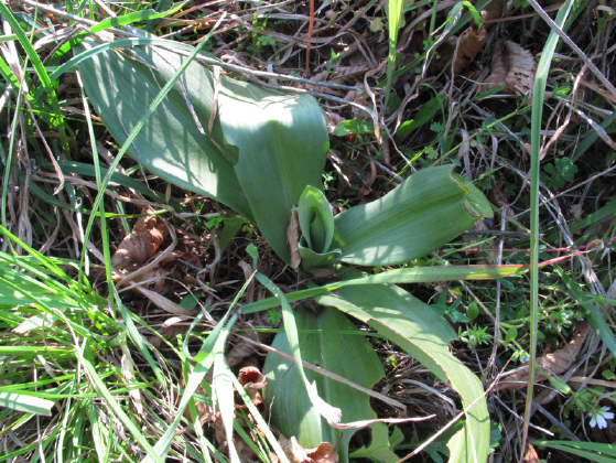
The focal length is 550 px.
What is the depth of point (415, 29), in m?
0.407
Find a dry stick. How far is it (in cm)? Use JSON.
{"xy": [497, 301], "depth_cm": 33.4}
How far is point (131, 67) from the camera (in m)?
0.326
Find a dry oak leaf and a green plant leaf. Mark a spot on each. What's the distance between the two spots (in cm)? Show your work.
Dry oak leaf: at (550, 362), depth ≈ 34.0 cm
Green plant leaf: at (272, 151), depth ≈ 31.7 cm
Offset in the image plane ≈ 21.3 cm
Depth offset = 34.0 - 31.7 = 2.3 cm
Total distance = sqrt(offset in the image plane^2 + depth offset^2) = sqrt(21.3^2 + 2.3^2) = 21.4 cm
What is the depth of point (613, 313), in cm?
35.1
